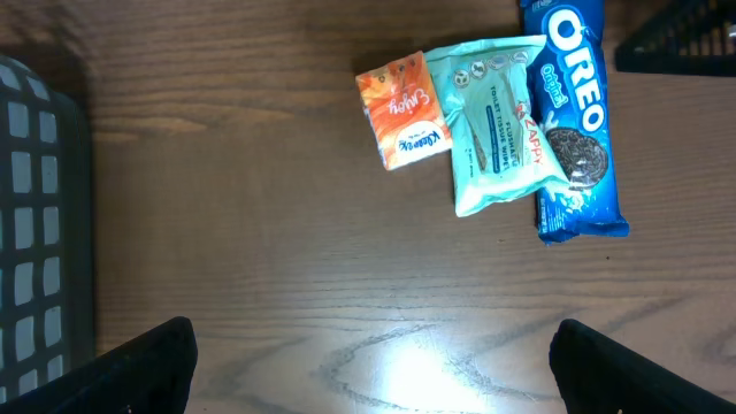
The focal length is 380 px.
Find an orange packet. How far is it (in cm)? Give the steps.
Position in the image: (401, 112)
Edges: (387, 65), (421, 159)
Span in the image = sqrt((421 - 387)**2 + (159 - 65)**2) = 100 px
True span ~ 7.3 cm
Depth = focal length * true span / span in the image = 380 * 7.3 / 100 = 27.7 cm
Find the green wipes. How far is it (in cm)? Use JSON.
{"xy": [496, 124], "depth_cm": 26.0}
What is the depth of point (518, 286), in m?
0.300
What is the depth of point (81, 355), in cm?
30.0
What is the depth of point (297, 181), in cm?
30.9
